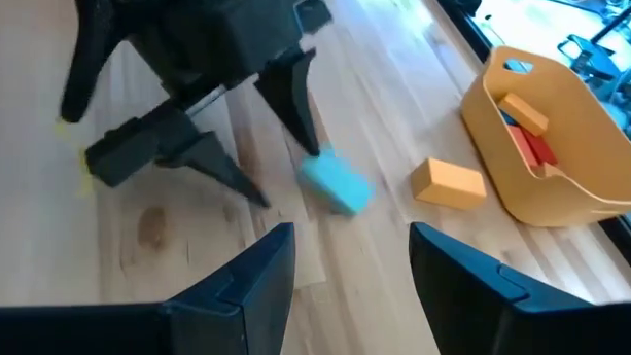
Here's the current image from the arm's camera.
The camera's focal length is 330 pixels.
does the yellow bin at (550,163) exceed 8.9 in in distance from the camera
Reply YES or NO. YES
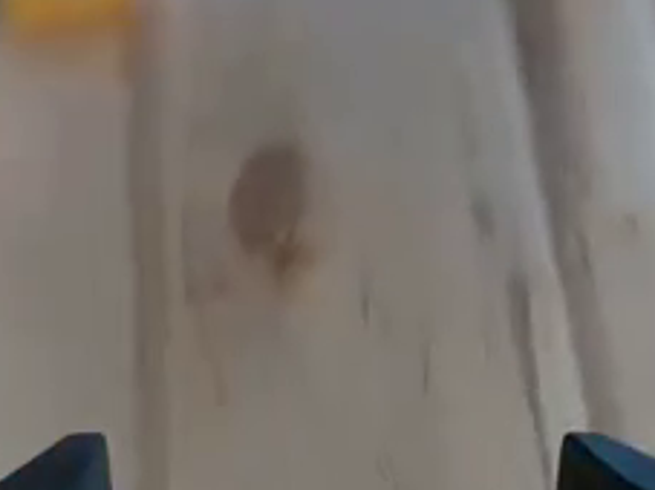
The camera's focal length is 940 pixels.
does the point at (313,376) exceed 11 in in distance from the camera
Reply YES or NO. NO
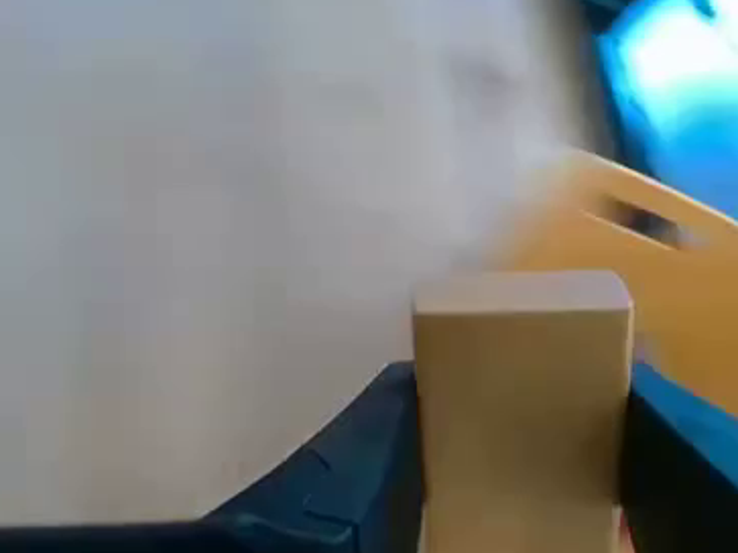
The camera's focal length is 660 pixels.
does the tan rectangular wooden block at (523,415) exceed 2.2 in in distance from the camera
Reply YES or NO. YES
